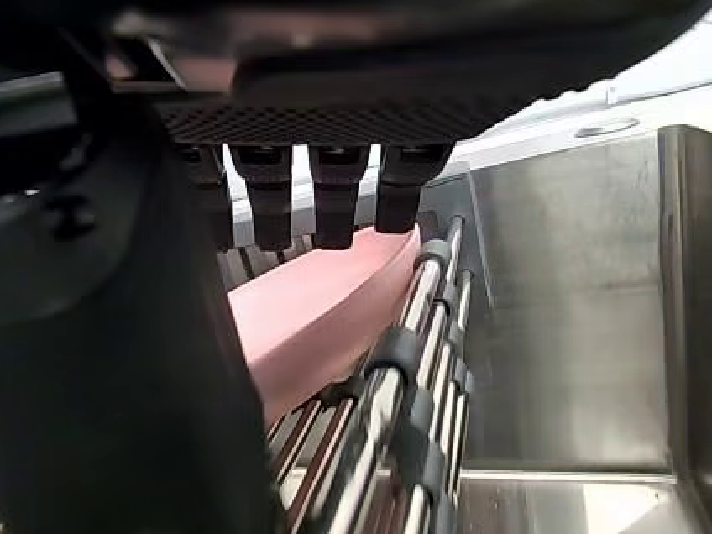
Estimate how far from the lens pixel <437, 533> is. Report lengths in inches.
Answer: That's 3.9 in.
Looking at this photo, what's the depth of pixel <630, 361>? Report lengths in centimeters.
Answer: Approximately 28.8 cm.
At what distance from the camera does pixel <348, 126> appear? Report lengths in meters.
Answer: That's 0.073 m.
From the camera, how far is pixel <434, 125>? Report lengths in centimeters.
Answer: Depth: 7.3 cm.
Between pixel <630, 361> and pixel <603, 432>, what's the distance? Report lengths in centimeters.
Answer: 4.8 cm or so.
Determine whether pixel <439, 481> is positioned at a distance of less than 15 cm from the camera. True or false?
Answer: true
